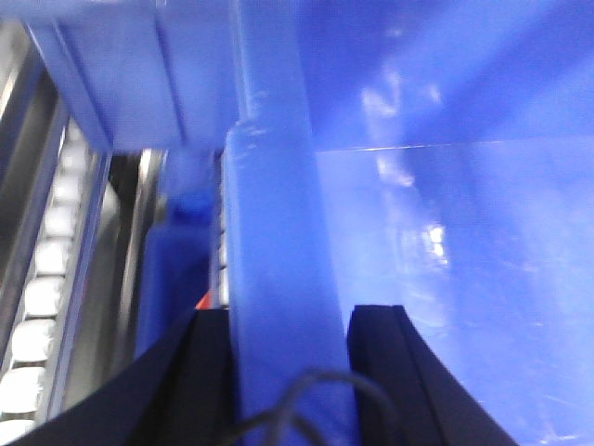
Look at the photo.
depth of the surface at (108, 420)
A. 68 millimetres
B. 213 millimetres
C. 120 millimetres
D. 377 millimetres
A.
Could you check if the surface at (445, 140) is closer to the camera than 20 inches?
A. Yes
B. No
A.
